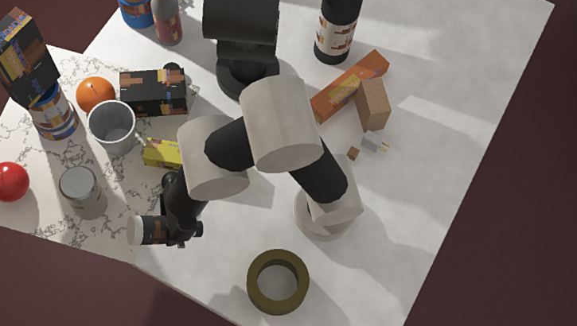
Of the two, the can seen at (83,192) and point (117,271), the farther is point (117,271).
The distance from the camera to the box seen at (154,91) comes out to 1.4 metres.
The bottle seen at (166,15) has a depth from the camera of 1.4 metres.
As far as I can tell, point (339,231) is 1.3 metres from the camera.
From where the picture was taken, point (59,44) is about 2.2 metres away.
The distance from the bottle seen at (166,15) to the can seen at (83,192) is 0.4 metres.
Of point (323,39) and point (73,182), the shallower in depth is point (73,182).
